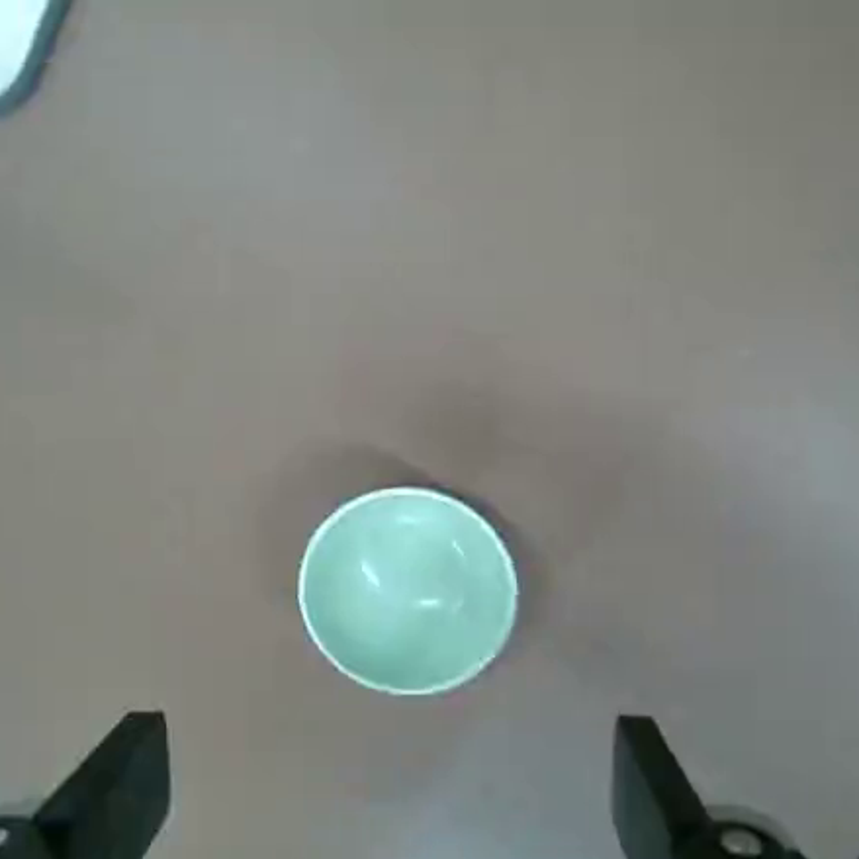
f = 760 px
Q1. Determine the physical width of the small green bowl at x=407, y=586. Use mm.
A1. approximately 128 mm

